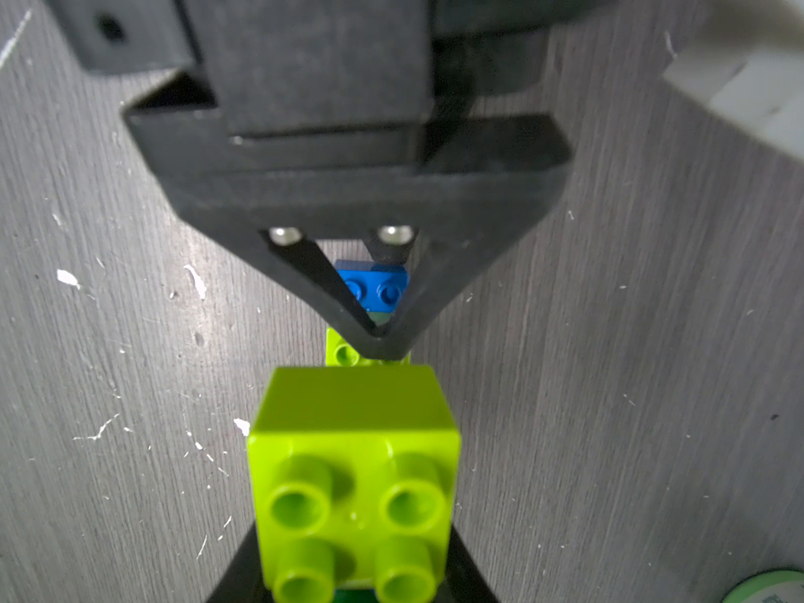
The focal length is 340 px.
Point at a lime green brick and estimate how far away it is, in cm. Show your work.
Location: (354, 439)
Edges: (252, 485), (455, 485)
Apparent size = 455 - 252 = 203 px
Actual size ≈ 3.5 cm
Distance from the camera = focal length × actual size / apparent size = 340 × 3.5 / 203 = 5.9 cm
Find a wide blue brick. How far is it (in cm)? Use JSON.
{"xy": [377, 282], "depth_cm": 14.0}
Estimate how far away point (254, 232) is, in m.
0.068
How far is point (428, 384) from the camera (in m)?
0.069
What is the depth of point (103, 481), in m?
0.194
